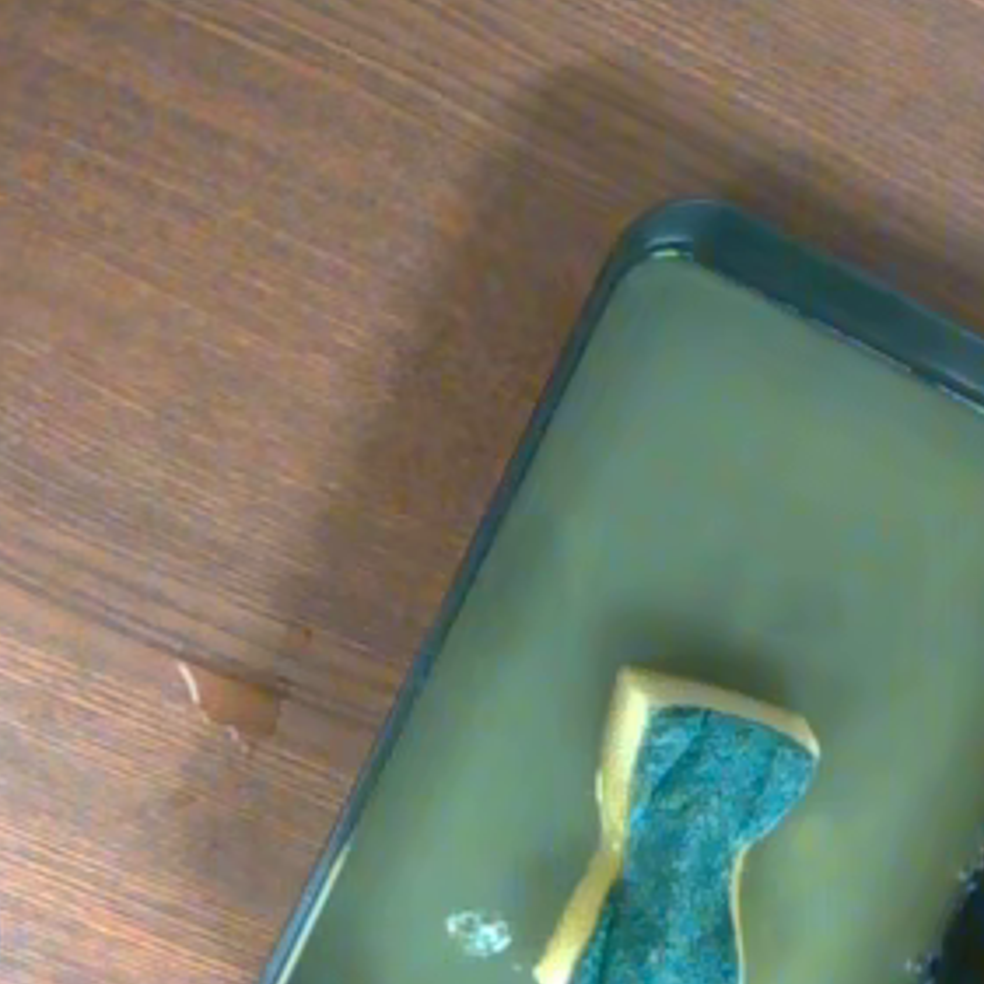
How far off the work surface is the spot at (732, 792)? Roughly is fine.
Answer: 27 mm
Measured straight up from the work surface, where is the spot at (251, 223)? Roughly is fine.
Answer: 0 mm
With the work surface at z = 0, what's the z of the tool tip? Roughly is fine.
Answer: 227 mm
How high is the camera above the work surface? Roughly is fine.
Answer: 321 mm
